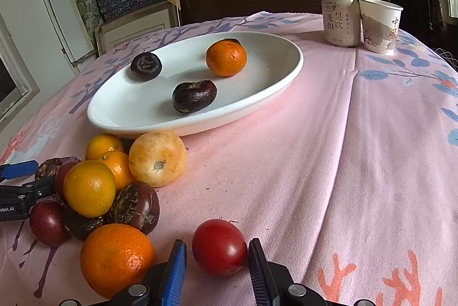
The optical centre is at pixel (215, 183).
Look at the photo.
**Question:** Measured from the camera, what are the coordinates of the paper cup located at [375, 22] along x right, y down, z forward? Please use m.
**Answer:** 0.225, -0.236, 0.212

